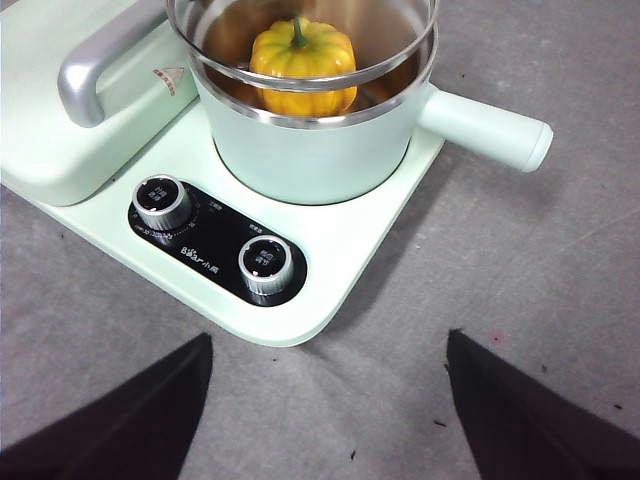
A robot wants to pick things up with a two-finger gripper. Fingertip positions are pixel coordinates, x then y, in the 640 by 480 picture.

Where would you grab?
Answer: [[225, 280], [309, 264]]

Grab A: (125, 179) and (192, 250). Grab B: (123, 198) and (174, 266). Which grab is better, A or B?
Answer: A

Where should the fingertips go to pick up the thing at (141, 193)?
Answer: [[145, 176], [182, 245]]

